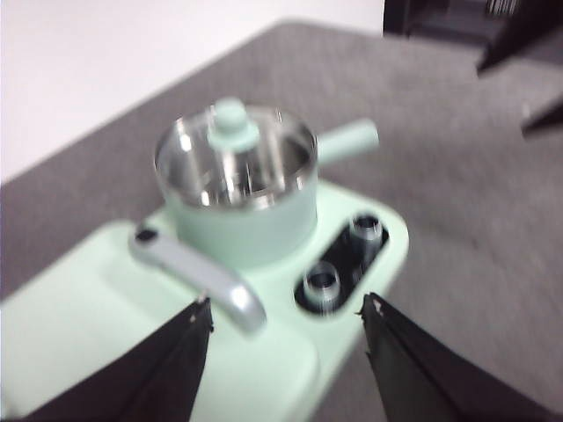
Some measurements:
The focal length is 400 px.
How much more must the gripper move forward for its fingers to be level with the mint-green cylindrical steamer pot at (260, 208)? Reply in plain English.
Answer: The axial distance from the jaws to the mint-green cylindrical steamer pot is 21.7 cm.
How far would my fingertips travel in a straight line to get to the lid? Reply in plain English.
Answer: The gap between the jaw tips and the lid is about 26.6 cm.
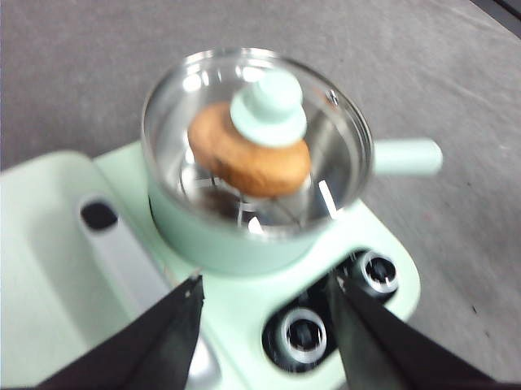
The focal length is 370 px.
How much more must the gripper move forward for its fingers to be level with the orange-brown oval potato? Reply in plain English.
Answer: The axial distance from the jaws to the orange-brown oval potato is 13.3 cm.
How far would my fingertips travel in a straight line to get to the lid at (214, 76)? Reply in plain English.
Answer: The gap between the jaw tips and the lid at (214, 76) is about 20.3 cm.
